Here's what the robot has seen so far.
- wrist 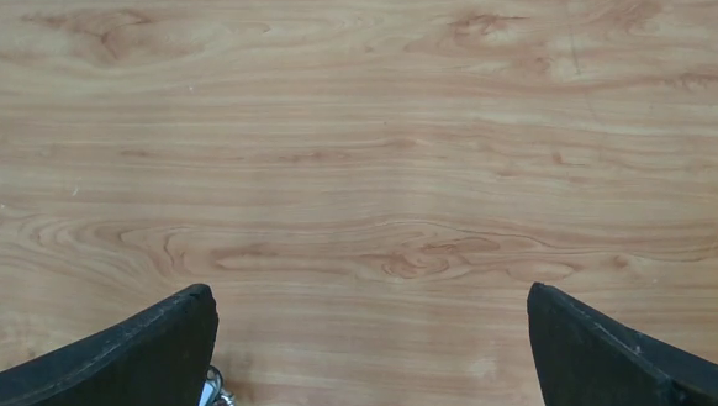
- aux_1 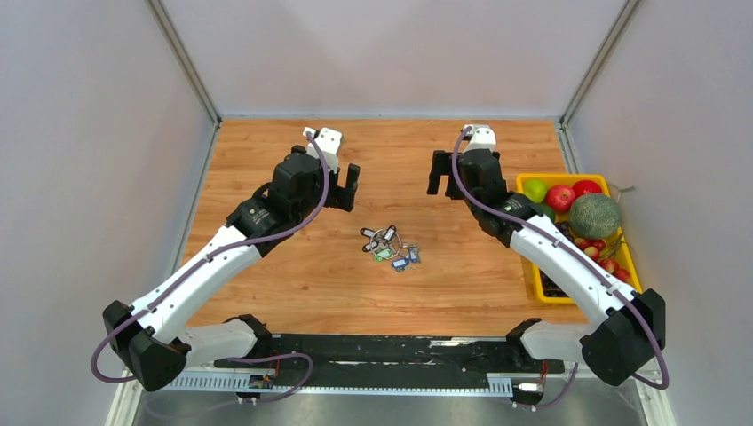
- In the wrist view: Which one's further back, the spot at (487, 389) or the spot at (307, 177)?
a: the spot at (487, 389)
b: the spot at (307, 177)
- b
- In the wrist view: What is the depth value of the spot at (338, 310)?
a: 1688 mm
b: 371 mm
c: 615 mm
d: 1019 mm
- b
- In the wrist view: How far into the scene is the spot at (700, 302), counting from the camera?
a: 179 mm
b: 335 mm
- b
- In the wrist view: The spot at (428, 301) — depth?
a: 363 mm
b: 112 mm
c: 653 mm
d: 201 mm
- a
